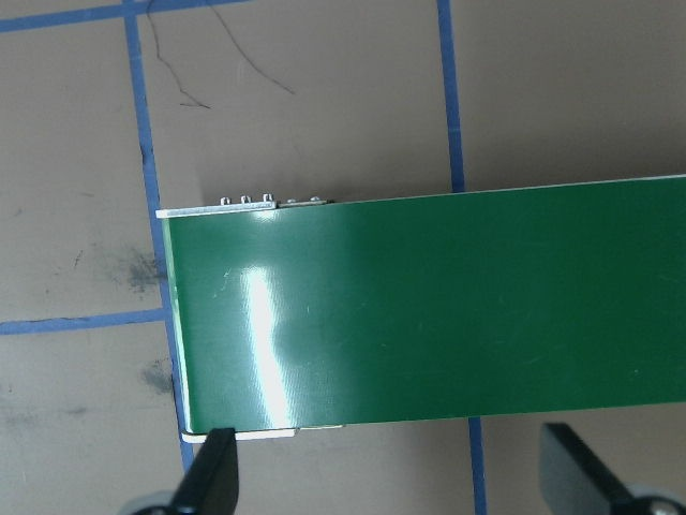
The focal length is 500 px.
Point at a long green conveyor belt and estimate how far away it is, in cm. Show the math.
Position in the image: (537, 299)
Endpoints: (424, 197), (441, 417)
Size in pixels = √((441 - 424)² + (417 - 197)²) = 221 px
Physical size ≈ 14.7 cm
Distance from the camera = focal length × physical size / size in pixels = 500 × 14.7 / 221 = 33.3 cm
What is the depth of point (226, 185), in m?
0.394
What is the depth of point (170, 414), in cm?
41.4
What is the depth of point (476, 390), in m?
0.333
